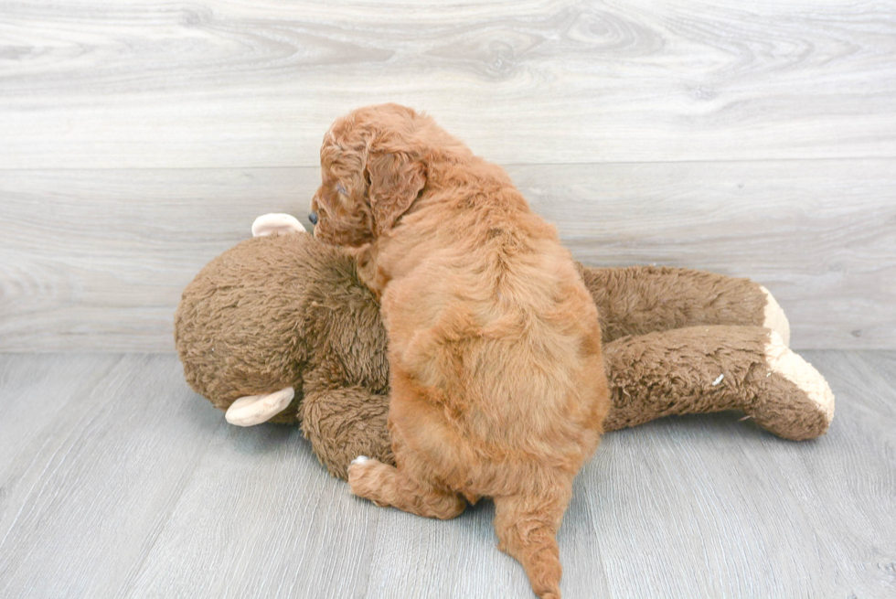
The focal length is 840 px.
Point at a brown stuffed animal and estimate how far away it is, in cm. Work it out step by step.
Pixel: (339, 338)
Edge pixels: (175, 334), (824, 379)
Apparent size = √((824 - 175)² + (379 - 334)²) = 651 px
Actual size ≈ 53.0 cm
Depth = focal length · actual size / apparent size = 840 · 53.0 / 651 = 68.4 cm
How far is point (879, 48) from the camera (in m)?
0.720
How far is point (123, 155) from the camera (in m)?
0.766
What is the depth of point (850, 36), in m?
0.717
